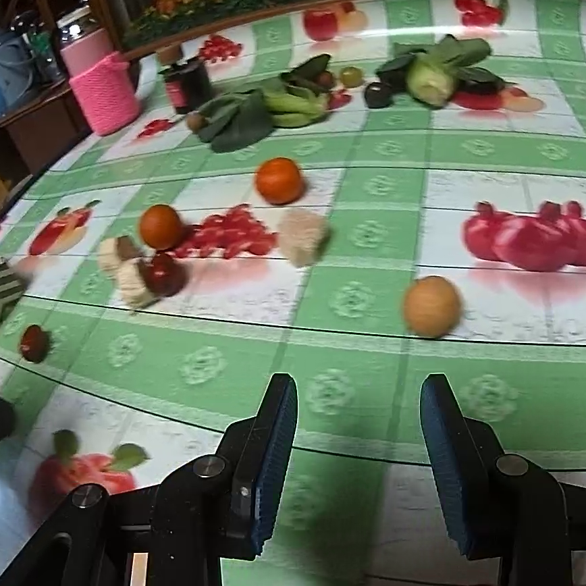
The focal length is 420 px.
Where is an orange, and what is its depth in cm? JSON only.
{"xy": [279, 181], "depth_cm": 26.1}
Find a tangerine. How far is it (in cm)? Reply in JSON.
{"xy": [163, 230], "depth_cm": 25.1}
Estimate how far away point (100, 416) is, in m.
0.180
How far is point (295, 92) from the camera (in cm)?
36.3
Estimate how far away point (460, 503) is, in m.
0.071
